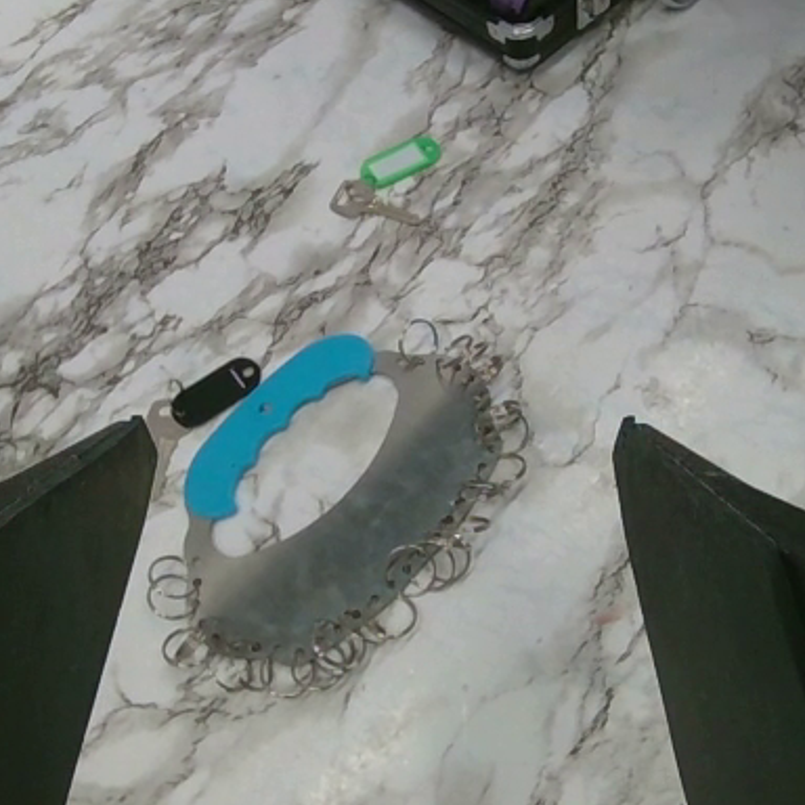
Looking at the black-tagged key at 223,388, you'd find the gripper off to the right in this shot.
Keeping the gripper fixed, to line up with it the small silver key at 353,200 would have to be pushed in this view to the right.
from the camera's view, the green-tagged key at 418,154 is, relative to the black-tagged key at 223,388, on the right.
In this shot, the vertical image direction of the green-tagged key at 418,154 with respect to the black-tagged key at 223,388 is up.
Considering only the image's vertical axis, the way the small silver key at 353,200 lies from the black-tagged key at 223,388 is up.
